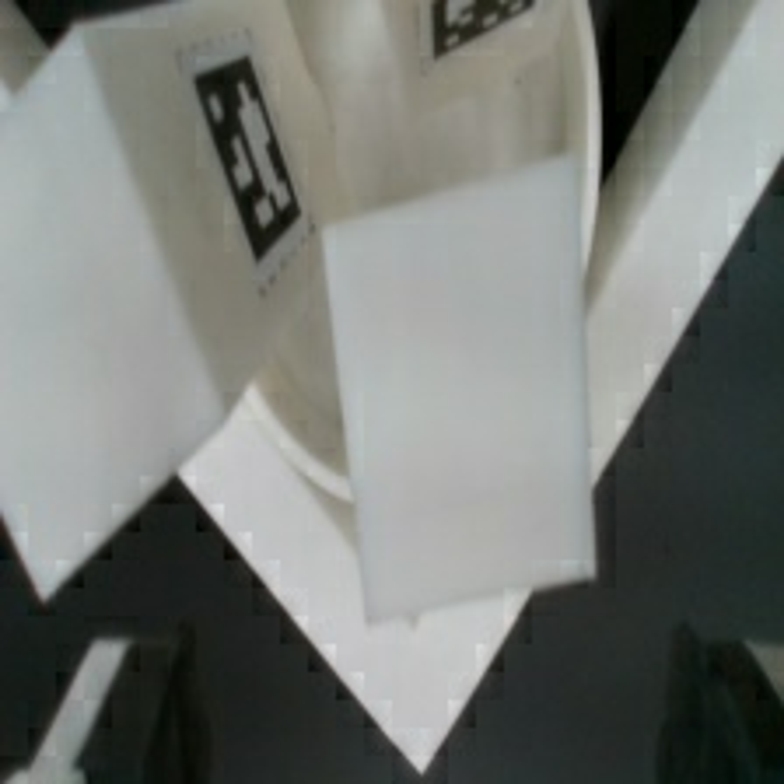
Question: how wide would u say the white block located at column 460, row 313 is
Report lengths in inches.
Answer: roughly 1.3in

